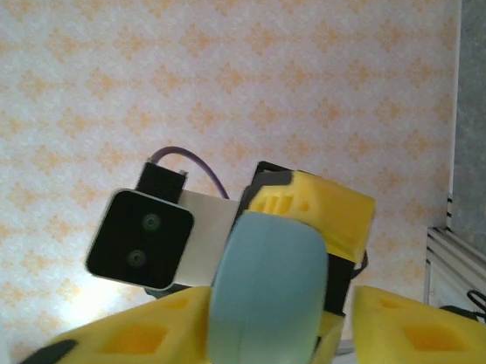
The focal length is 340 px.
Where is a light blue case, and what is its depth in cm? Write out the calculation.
Pixel: (267, 303)
Opposite edges: (214, 285), (322, 306)
Size in pixels = √((322 − 214)² + (306 − 285)²) = 110 px
Real size ≈ 2.7 cm
Distance from the camera = focal length × real size / size in pixels = 340 × 2.7 / 110 = 8.3 cm
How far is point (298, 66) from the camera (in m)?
0.656
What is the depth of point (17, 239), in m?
0.696
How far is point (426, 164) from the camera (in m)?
0.706
